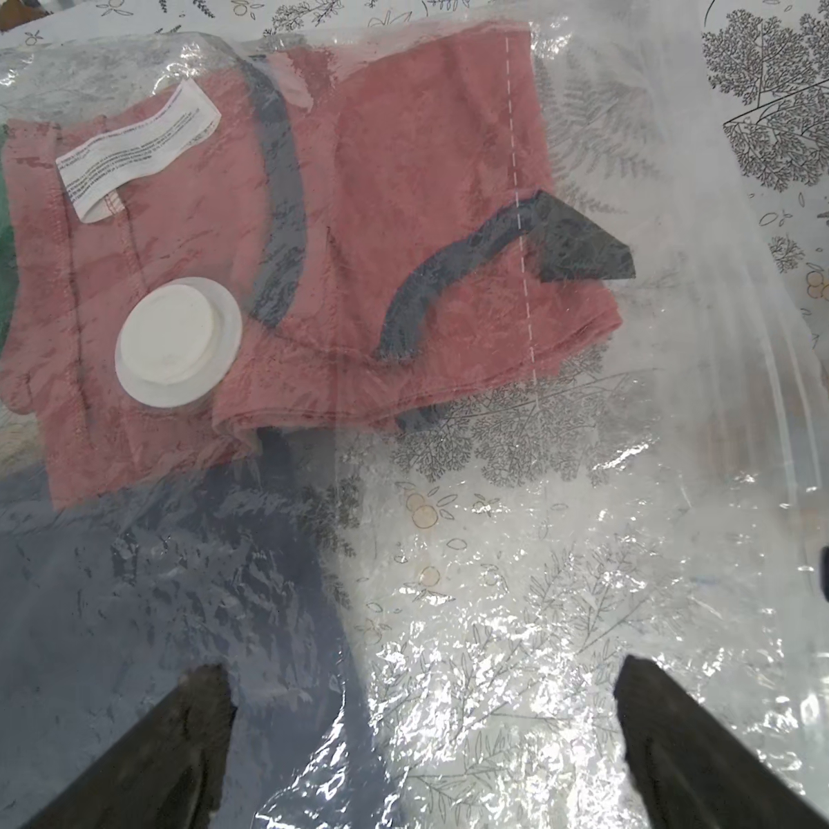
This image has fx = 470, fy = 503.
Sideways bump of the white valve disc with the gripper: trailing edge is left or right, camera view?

right

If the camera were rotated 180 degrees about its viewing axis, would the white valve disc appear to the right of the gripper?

yes

